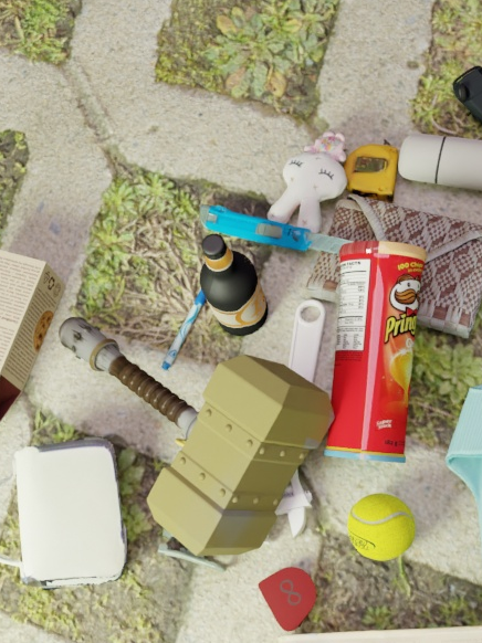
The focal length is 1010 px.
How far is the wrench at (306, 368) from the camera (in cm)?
107.9
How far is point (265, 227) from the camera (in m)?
1.12
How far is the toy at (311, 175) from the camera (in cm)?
113.1
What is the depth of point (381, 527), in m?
0.97
